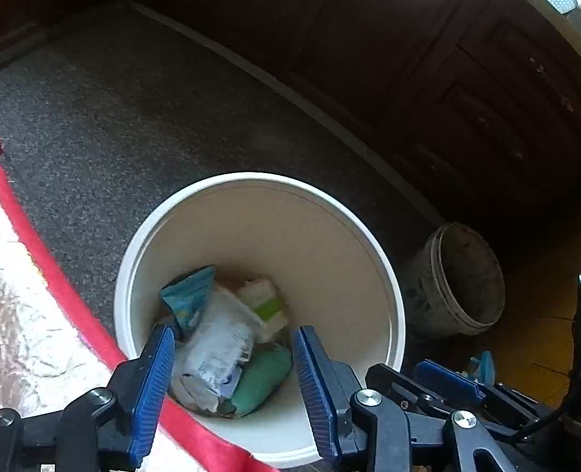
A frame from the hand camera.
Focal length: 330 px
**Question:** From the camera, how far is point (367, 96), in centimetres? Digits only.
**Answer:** 93.3

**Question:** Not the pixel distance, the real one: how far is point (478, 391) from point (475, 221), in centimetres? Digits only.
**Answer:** 92.0

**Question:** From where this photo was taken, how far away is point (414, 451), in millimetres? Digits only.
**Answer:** 65

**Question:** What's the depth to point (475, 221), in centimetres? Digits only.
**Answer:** 95.7

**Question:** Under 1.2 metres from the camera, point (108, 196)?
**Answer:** Yes

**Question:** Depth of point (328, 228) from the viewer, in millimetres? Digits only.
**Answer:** 356

